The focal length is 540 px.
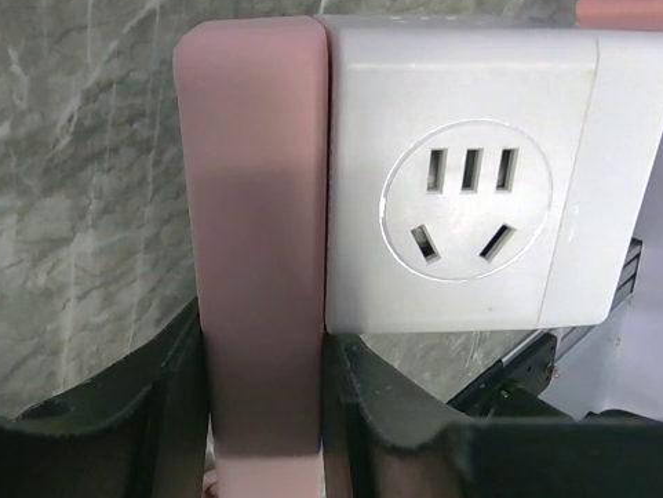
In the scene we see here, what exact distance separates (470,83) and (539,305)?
0.049 m

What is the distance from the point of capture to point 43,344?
21.1 cm

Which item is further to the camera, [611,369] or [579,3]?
[611,369]

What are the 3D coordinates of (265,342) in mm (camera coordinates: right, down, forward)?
(-14, 19, 112)

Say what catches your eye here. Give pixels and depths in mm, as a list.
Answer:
- white cube socket (473, 191): 100 mm
- strip (259, 329): 110 mm

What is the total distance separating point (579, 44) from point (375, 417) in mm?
70

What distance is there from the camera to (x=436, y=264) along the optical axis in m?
0.105

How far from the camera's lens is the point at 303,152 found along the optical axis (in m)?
0.094

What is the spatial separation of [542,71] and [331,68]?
0.115 feet

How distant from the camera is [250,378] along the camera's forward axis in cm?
11.6

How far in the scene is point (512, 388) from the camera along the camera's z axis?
506 mm

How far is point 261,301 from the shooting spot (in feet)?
0.350

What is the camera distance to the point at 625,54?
0.309 ft

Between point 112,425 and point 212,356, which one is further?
point 212,356

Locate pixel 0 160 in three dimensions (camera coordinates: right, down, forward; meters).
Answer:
(-0.116, -0.031, 0.180)

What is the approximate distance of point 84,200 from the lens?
8.04 inches

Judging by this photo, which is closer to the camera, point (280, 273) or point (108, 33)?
point (280, 273)

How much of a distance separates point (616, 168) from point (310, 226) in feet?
0.187
